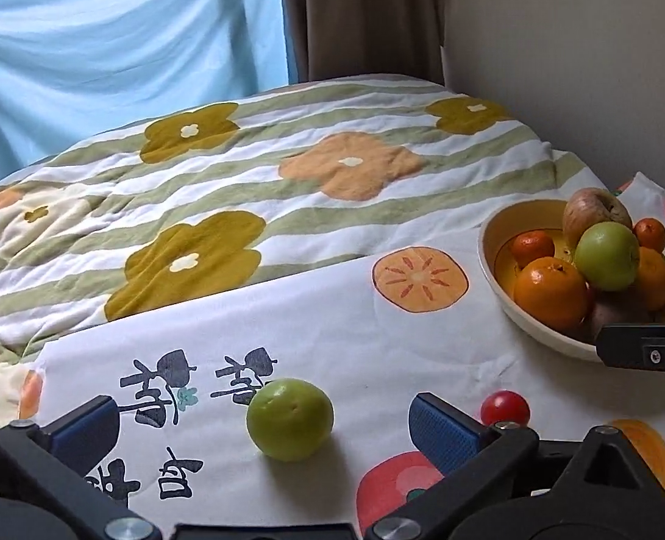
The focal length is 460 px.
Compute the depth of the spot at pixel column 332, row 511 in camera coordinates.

About 24.0 centimetres from the camera.

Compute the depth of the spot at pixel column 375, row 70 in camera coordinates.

About 147.5 centimetres from the camera.

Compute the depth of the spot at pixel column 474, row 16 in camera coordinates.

About 120.6 centimetres from the camera.

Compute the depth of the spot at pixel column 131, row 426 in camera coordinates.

About 28.5 centimetres from the camera.

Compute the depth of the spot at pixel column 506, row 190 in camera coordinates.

About 81.3 centimetres from the camera.

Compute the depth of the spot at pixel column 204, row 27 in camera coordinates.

About 133.1 centimetres from the camera.

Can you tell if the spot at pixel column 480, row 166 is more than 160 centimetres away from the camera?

no

